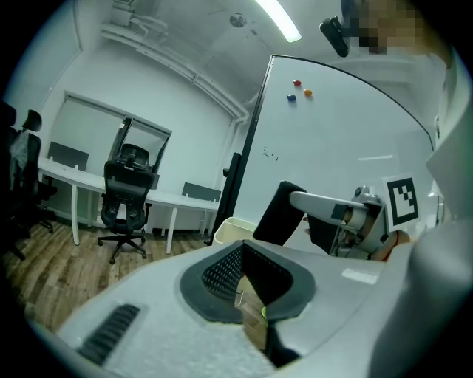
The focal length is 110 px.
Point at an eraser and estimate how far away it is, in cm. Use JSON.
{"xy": [280, 215], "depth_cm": 16.5}
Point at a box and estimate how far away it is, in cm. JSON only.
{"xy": [234, 228], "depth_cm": 23.4}
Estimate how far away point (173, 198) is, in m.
1.495
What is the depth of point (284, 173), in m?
0.268
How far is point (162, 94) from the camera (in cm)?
136.4
